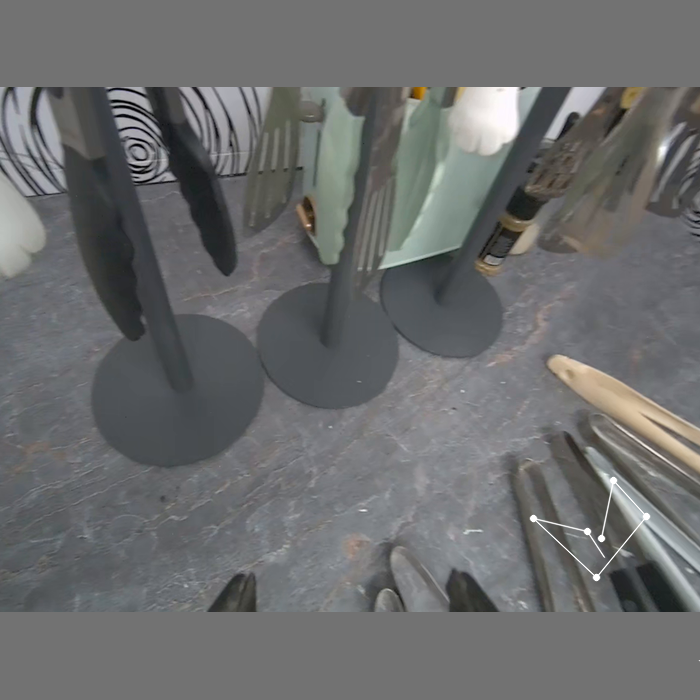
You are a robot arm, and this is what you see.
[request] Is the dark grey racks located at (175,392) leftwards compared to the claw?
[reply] Yes
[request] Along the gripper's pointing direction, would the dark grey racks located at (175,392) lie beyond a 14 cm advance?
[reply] Yes
